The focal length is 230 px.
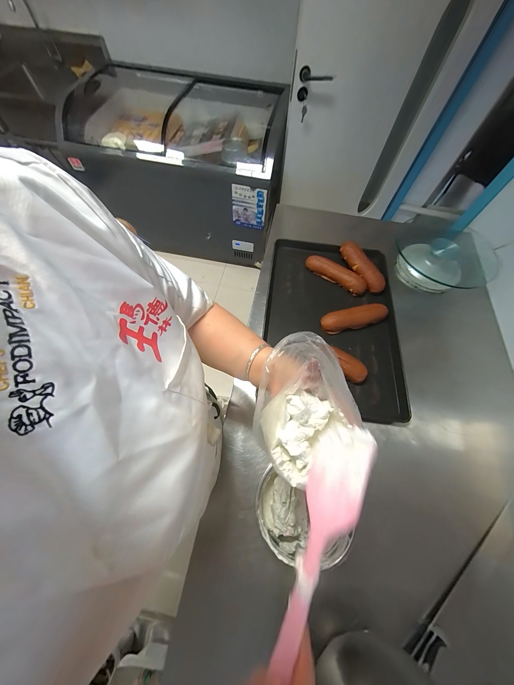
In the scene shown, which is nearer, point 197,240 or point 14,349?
point 14,349

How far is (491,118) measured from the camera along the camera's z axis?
151.0 centimetres

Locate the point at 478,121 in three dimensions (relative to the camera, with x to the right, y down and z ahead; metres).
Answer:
(1.170, -1.167, 1.215)

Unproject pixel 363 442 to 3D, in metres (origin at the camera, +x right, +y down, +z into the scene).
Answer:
(0.070, 0.066, 0.151)

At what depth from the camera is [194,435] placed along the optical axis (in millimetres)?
239

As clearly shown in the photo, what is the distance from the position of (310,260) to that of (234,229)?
89.1cm

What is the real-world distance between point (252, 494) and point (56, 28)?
7.788 feet

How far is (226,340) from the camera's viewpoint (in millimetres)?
354

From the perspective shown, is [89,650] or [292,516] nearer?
[89,650]

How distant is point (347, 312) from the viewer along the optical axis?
69.2 centimetres

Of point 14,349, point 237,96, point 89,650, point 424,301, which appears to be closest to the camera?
point 14,349

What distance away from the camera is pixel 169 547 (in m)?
0.206

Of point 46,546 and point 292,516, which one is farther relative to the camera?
point 292,516

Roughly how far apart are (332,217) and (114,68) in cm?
158.9

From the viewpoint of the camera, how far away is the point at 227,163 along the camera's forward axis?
4.169 feet

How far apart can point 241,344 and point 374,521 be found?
58.4 cm

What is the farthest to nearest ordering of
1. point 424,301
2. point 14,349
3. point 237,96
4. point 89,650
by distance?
point 237,96
point 424,301
point 89,650
point 14,349

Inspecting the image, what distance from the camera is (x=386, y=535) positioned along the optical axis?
21.45 inches

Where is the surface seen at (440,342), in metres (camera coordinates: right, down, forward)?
(0.645, -0.001, 0.809)

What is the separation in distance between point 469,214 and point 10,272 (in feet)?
4.121

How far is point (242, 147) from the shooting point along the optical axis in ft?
3.983

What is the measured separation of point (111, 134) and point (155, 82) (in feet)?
1.224

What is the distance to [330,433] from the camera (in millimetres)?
169
